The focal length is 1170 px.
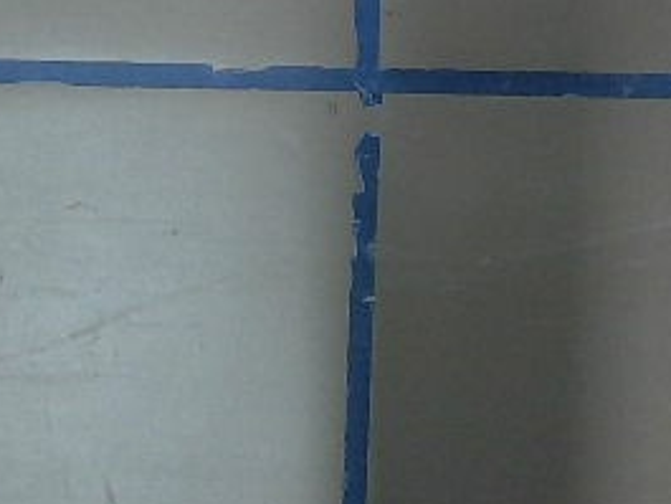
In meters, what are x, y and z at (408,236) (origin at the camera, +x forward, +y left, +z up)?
(0.486, -0.030, 0.006)

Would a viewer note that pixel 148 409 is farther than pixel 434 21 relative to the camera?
Yes

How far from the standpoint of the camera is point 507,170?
18.97 inches

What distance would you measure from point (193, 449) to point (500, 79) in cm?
20.1

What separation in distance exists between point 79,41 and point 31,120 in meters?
0.038

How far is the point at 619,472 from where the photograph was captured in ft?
1.682

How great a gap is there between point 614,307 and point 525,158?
2.88 inches

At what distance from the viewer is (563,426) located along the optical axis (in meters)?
0.507

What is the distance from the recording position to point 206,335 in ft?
1.615

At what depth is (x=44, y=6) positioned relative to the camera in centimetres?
46.0

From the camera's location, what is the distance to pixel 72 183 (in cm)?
47.6

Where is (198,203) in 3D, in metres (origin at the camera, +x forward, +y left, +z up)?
(0.480, 0.056, 0.020)

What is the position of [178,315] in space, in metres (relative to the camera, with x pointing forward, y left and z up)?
(0.490, 0.066, -0.026)

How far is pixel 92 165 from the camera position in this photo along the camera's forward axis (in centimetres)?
47.5

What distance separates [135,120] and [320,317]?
0.112m

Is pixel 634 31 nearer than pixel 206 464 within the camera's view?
Yes

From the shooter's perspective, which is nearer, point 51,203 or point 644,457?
point 51,203

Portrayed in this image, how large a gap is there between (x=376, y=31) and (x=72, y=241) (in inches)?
5.96

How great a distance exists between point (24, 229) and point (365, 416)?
16.3cm

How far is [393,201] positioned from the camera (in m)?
0.483

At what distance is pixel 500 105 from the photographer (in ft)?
1.561
